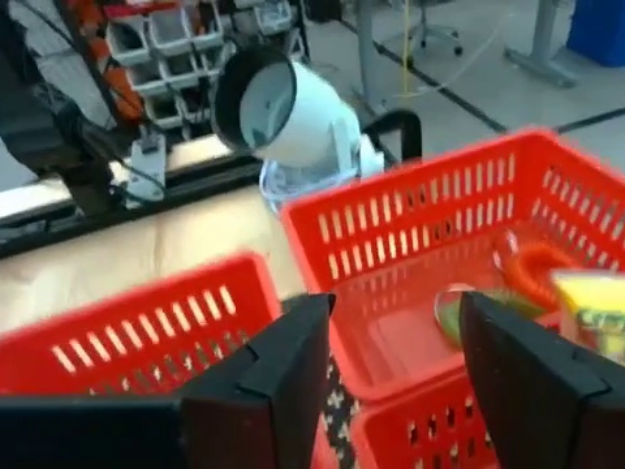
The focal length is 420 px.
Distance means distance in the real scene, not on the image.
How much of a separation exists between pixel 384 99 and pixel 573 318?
285.4cm

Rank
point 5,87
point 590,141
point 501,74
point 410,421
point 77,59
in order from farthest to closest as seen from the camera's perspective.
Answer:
point 501,74 → point 77,59 → point 590,141 → point 5,87 → point 410,421

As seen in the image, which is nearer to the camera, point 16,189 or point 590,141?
point 16,189

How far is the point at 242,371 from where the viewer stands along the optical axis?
6.6 centimetres

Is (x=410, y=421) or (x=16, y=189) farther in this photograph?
(x=16, y=189)

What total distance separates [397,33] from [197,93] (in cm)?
226.7

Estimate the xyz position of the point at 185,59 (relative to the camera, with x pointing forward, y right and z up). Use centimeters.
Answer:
(203.0, -58.6, 81.8)

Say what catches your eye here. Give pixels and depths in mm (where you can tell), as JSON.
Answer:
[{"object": "orange-red ring", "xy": [525, 272]}, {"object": "yellow packet", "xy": [617, 325], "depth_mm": 102}, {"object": "green ring", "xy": [452, 308]}]

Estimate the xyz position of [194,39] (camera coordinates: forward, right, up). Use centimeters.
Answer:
(194.5, -52.3, 87.3)

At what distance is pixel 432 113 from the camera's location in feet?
8.286

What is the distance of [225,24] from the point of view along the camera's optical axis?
203.6cm

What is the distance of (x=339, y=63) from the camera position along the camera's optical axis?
10.914 ft

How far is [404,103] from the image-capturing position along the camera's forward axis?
8.824ft

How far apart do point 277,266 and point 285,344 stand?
0.388 meters

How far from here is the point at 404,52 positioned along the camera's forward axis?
327.3 centimetres

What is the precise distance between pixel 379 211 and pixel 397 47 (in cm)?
368.1

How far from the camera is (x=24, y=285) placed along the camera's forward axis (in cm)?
51.6

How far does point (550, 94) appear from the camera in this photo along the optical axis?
2457mm
